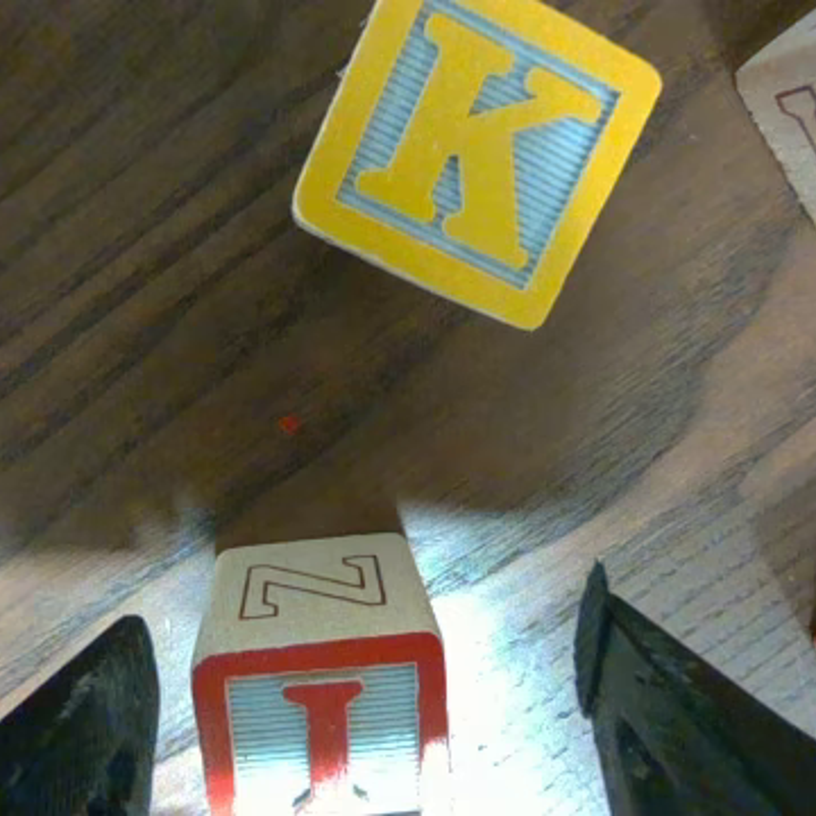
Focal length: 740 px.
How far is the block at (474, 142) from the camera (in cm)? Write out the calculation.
Actual span ≈ 3.0 cm
Opposite edges: (343, 76), (602, 206)
Span in the image = √((602 - 343)² + (206 - 76)²) = 290 px
Distance from the camera = focal length × actual span / span in the image = 740 × 3.0 / 290 = 7.7 cm
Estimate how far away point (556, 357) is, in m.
0.113
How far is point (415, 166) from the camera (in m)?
0.076
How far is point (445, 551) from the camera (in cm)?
11.8
